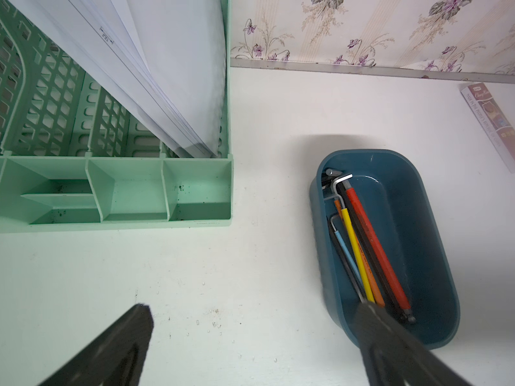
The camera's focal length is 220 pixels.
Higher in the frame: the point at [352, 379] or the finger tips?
the finger tips
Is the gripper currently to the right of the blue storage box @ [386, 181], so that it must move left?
no
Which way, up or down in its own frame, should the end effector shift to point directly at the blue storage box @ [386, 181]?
down
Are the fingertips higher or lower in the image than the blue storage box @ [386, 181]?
lower
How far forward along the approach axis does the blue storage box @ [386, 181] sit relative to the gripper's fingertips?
276 millimetres
